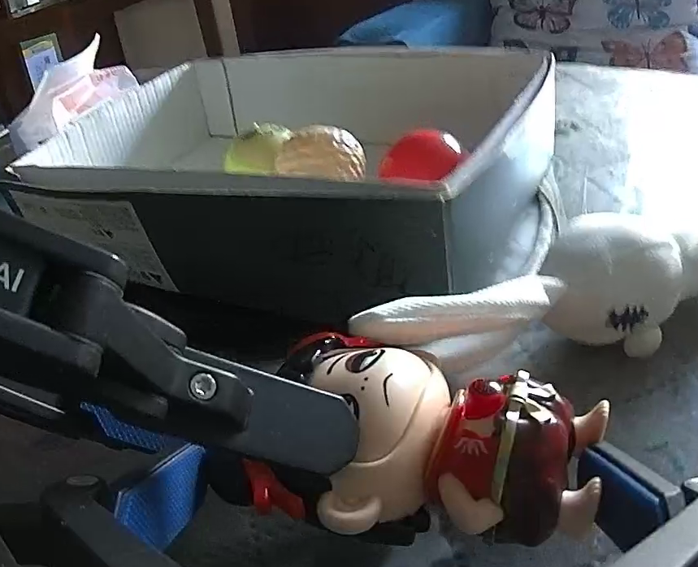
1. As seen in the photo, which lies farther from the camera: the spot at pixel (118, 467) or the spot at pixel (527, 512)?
The spot at pixel (118, 467) sits farther back.
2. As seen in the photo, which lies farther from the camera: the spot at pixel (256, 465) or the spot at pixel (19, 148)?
The spot at pixel (19, 148) sits farther back.
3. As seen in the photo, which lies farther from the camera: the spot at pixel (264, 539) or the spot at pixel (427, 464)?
The spot at pixel (264, 539) sits farther back.
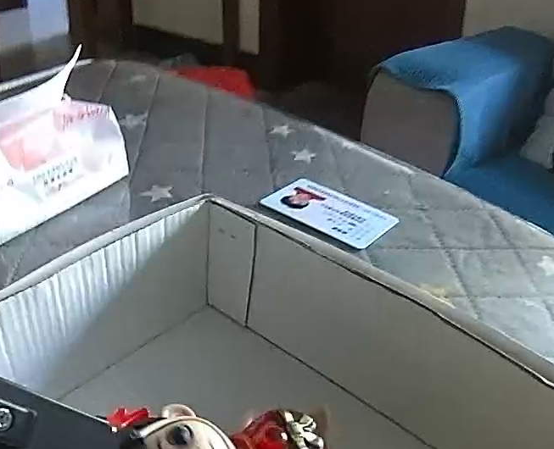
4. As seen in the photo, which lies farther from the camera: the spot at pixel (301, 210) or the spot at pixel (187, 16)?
The spot at pixel (187, 16) sits farther back.
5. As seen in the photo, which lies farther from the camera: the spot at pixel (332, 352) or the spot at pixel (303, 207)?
The spot at pixel (303, 207) sits farther back.
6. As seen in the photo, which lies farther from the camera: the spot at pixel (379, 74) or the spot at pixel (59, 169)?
The spot at pixel (379, 74) sits farther back.
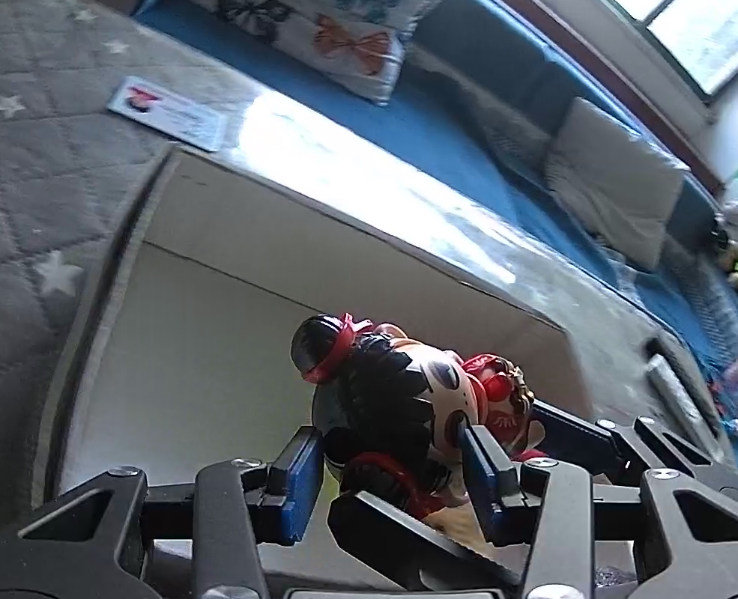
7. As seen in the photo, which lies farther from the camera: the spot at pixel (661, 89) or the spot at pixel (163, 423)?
The spot at pixel (661, 89) sits farther back.
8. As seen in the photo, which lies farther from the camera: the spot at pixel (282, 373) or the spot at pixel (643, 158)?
The spot at pixel (643, 158) sits farther back.
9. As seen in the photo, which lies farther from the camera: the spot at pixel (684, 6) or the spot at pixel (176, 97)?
The spot at pixel (684, 6) sits farther back.
